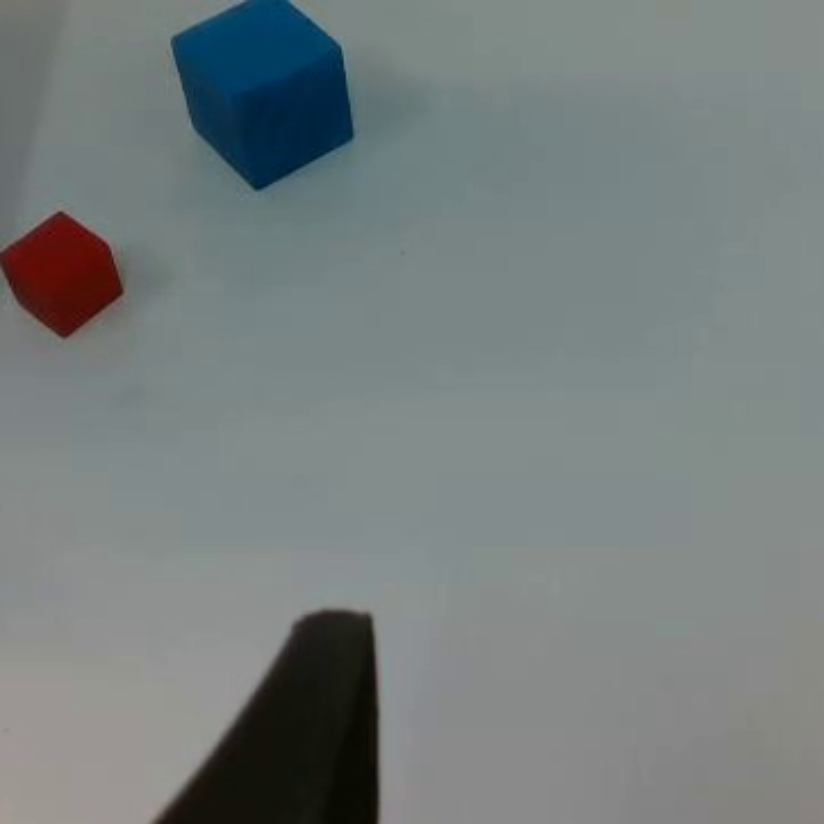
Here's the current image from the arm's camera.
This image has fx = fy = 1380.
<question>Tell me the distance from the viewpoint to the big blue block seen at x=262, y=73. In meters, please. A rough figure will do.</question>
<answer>0.53 m</answer>
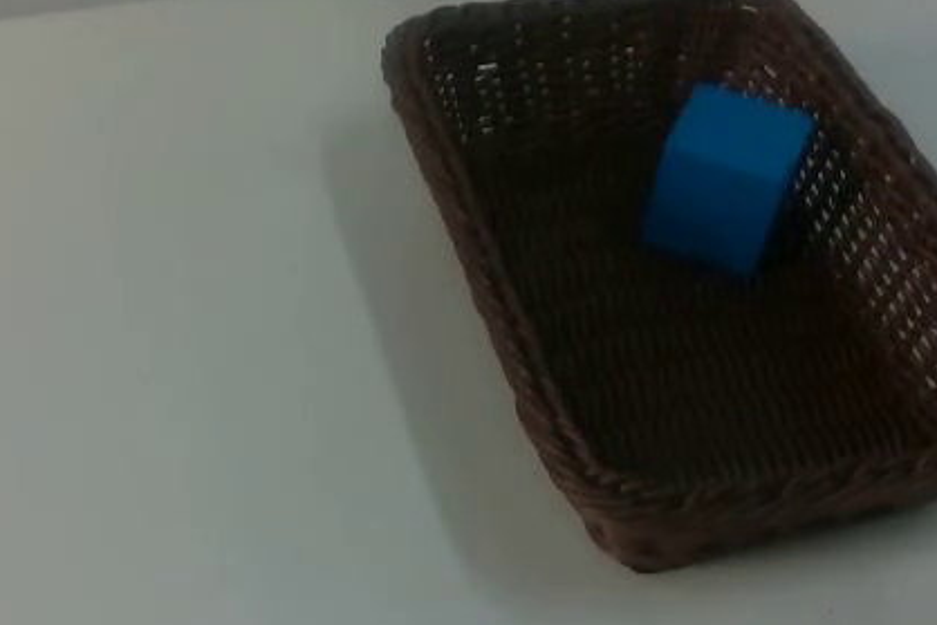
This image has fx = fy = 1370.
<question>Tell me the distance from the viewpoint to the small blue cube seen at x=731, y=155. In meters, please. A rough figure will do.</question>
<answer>0.54 m</answer>
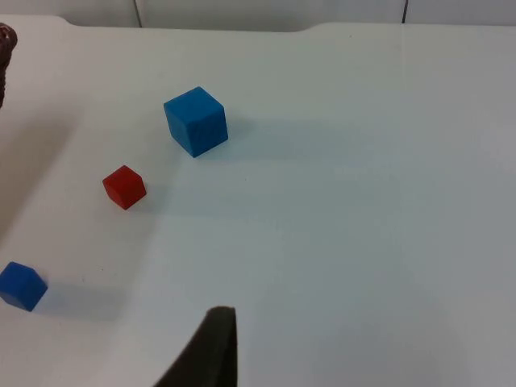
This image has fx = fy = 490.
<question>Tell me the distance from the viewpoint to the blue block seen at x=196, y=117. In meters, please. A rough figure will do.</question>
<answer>0.53 m</answer>
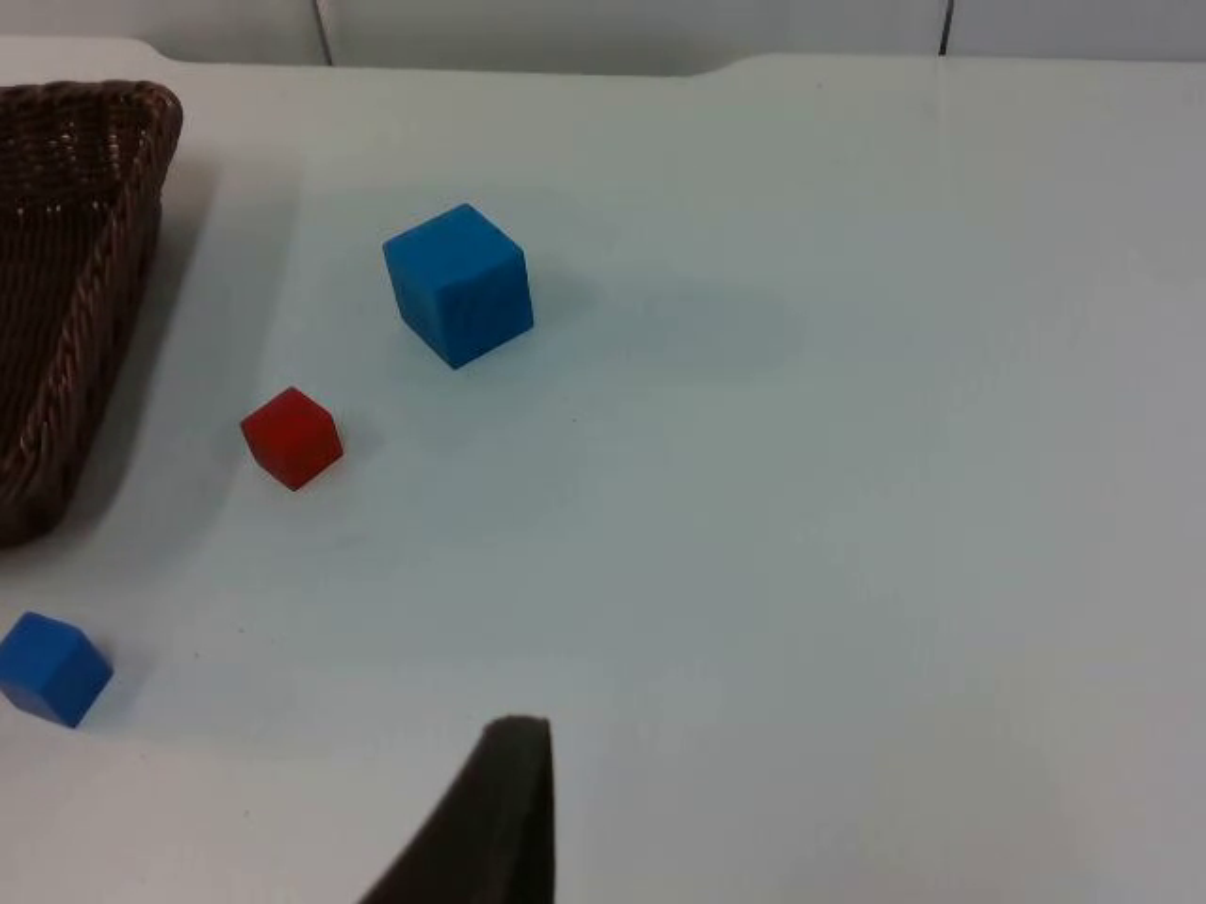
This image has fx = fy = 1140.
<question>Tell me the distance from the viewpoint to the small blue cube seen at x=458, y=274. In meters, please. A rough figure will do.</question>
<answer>0.53 m</answer>
